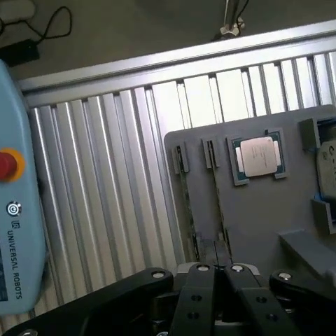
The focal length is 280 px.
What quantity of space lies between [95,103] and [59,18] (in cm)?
112.0

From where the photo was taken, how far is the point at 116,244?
0.35 meters

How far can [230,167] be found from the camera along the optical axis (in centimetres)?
32.4

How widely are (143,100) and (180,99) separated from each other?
45mm

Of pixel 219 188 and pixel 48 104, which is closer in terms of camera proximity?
pixel 219 188

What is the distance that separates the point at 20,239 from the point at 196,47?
0.986 ft

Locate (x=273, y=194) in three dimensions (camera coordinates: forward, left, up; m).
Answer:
(0.319, -0.126, -0.031)

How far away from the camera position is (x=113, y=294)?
3.60 inches

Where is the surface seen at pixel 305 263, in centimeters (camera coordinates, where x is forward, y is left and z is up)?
(24.1, -12.6, -8.7)

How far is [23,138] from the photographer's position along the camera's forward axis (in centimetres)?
31.5

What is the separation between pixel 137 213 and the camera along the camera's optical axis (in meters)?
0.35

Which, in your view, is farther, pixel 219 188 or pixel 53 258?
pixel 53 258

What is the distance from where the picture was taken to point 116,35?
119.7 cm

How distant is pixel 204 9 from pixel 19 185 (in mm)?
1120

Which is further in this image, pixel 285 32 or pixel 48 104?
pixel 48 104

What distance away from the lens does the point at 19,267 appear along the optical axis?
32.2 centimetres

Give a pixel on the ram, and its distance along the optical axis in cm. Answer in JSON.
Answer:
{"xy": [218, 198], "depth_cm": 32.5}

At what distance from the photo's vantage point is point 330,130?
266mm
